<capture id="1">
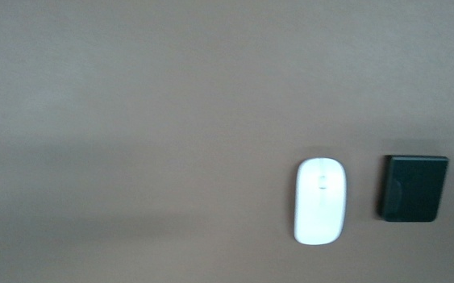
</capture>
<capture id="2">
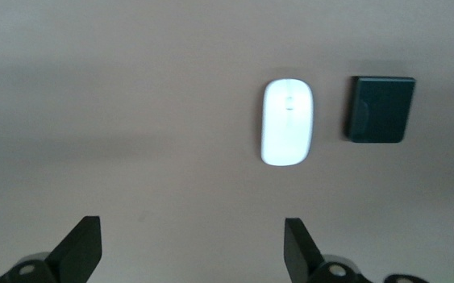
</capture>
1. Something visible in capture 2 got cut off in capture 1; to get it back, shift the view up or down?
down
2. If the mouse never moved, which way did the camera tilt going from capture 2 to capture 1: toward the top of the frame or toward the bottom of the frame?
toward the top of the frame
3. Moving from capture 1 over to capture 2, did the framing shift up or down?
down
